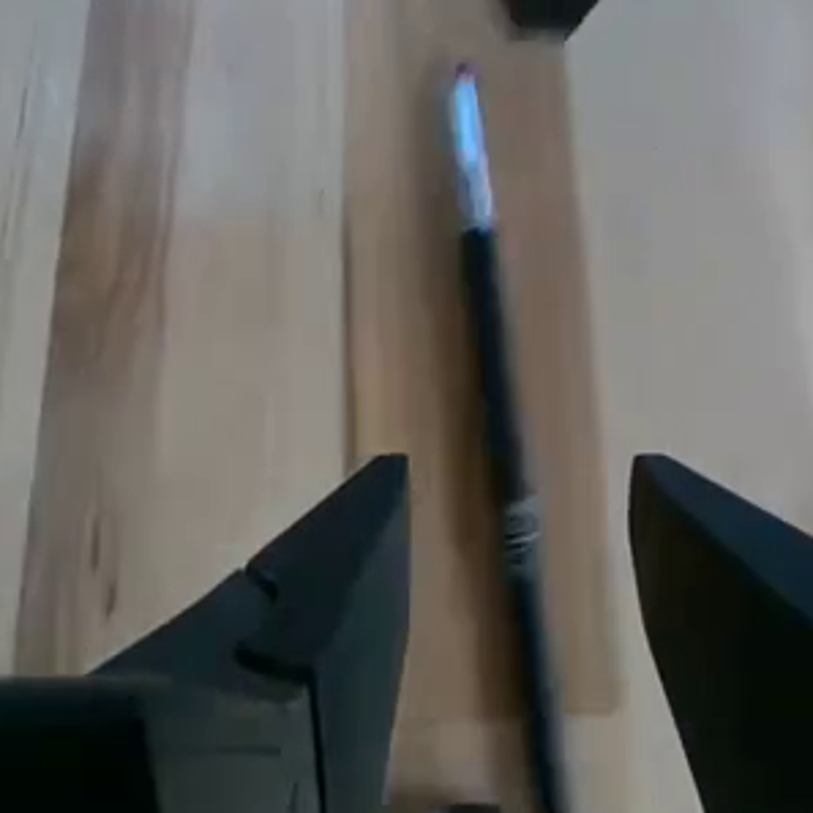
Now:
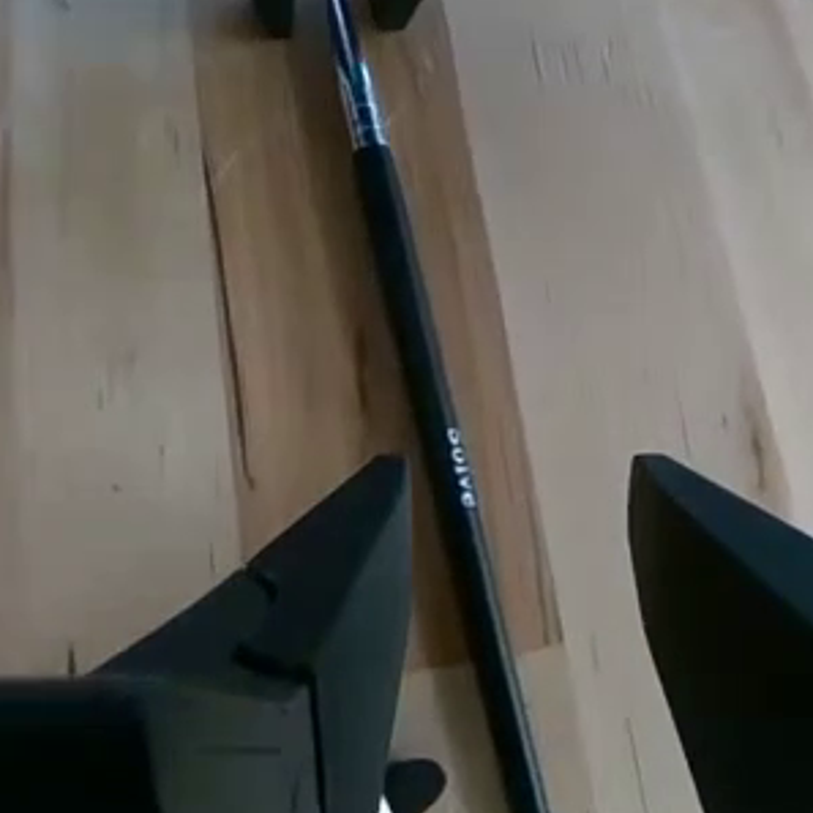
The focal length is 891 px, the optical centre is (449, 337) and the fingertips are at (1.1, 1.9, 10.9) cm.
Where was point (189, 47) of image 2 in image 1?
[340, 124]
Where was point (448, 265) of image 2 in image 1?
[549, 358]
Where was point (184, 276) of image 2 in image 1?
[313, 332]
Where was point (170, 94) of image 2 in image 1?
[320, 163]
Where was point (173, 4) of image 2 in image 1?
[329, 83]
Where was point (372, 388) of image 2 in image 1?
[464, 458]
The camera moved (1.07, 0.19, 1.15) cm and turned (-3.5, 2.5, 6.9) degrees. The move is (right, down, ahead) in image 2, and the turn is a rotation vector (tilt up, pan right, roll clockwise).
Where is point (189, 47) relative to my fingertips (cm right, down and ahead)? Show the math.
In image 1: (340, 124)
Lens distortion: small
Without the rotation = (340, 124) rotated by (3.5, -2.5, -6.9) degrees = (269, 81)
Shift in x = 269 - 189 = 80 px
Pixels from centre = 269 - 449 = -180 px
Depth = (focal length * move right - pixels from centre * move ahead) / shift = (891 * 1.07 - (-180) * 1.15) / 80 = (953.37 - (-207)) / 80 = 1160.37 / 80 = 14.5 cm
Right of the camera = (x - centre x) * depth / focal length = (189 - 449) * 14.5 / 891 = -4.2 cm
Down from the camera = (y - centre y) * depth / focal length = (47 - 337) * 14.5 / 891 = -4.7 cm
From the fingertips = (right, down, depth) - fingertips = (-4.2, -4.7, 14.5) - (1.1, 1.9, 10.9) = (-5.3, -6.6, 3.6) cm
Would the fingertips close on that exact spot? no
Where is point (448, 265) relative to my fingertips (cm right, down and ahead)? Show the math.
In image 1: (549, 358)
Lens distortion: small
Without the rotation = (549, 358) rotated by (3.5, -2.5, -6.9) degrees = (508, 294)
Shift in x = 508 - 448 = 60 px
Pixels from centre = 508 - 449 = 59 px
Depth = (focal length * move right - pixels from centre * move ahead) / shift = (891 * 1.07 - 59 * 1.15) / 60 = (953.37 - 67.85) / 60 = 885.52 / 60 = 14.8 cm
Right of the camera = (x - centre x) * depth / focal length = (448 - 449) * 14.8 / 891 = 0.0 cm
Down from the camera = (y - centre y) * depth / focal length = (265 - 337) * 14.8 / 891 = -1.2 cm
From the fingertips = (right, down, depth) - fingertips = (0.0, -1.2, 14.8) - (1.1, 1.9, 10.9) = (-1.1, -3.1, 3.9) cm
Would the fingertips close on that exact spot? no
